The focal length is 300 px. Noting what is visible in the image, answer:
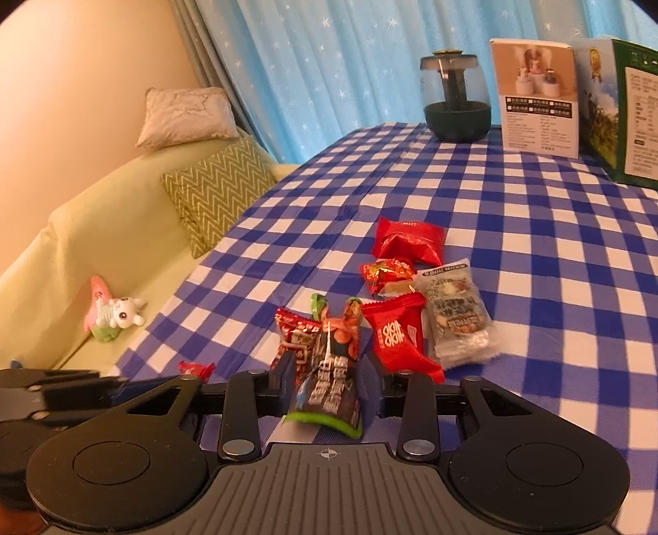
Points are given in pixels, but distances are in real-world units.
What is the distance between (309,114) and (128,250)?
896 mm

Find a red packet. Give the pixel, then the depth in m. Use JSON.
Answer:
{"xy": [397, 343], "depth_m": 0.179}

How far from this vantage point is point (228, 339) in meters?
0.26

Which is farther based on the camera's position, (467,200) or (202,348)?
(467,200)

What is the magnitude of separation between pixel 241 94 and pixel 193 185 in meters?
0.52

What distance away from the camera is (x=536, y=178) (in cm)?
31.5

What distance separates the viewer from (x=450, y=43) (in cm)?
54.8

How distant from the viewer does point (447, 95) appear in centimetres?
44.0

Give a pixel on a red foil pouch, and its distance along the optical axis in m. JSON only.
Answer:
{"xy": [407, 240], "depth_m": 0.255}

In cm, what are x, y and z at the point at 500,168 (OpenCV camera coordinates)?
(24.0, -16.0, 35.8)

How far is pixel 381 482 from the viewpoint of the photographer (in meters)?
0.05

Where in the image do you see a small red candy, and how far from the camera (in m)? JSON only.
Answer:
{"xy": [387, 271], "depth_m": 0.245}

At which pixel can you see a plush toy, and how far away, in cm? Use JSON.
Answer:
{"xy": [111, 315], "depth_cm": 88.9}

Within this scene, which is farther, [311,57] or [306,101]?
[306,101]

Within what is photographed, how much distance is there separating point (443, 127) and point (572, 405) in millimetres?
484

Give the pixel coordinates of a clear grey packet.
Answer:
[457,319]

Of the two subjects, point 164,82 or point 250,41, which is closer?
point 250,41

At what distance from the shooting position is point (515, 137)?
38.2cm

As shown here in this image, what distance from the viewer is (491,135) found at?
1.514ft

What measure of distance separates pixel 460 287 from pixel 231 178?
1086mm

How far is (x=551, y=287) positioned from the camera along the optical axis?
19.9cm

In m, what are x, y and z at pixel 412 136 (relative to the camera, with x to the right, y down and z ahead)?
(0.167, -0.290, 0.541)
